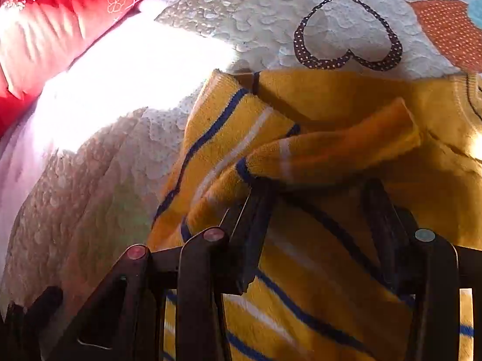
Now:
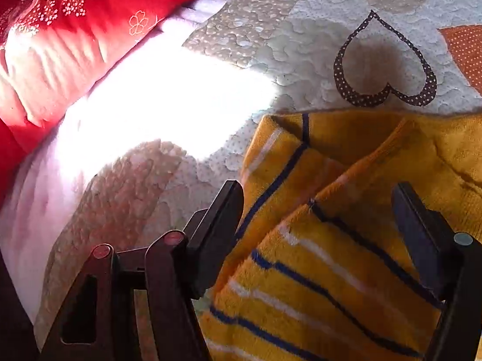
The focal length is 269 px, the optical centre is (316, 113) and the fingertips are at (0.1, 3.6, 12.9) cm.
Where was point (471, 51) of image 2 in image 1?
[442, 23]
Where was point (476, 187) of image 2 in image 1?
[445, 147]
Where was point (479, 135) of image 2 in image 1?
[446, 98]
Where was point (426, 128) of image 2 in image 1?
[387, 90]
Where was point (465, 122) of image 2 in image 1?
[431, 85]
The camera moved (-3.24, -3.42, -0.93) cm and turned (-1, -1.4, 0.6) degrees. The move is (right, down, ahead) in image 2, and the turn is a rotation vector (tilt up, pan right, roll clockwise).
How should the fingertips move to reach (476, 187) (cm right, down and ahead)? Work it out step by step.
In image 1: (445, 147)
Lens distortion: too large to triangulate
Depth by eye ≈ 15.1 cm
Right of the camera ≈ 10.7 cm
Down from the camera ≈ 4.9 cm
From the fingertips = (right, down, depth) - fingertips = (10.7, 4.9, 15.1) - (0.1, 3.6, 12.9) = (10.6, 1.3, 2.2) cm
If I closed now, would that point be between the fingertips? no
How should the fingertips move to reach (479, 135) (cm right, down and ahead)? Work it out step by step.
In image 1: (446, 98)
Lens distortion: too large to triangulate
Depth by eye ≈ 19.2 cm
Right of the camera ≈ 13.4 cm
Down from the camera ≈ 1.8 cm
From the fingertips = (right, down, depth) - fingertips = (13.4, 1.8, 19.2) - (0.1, 3.6, 12.9) = (13.3, -1.8, 6.3) cm
If I closed now, would that point be between the fingertips? no
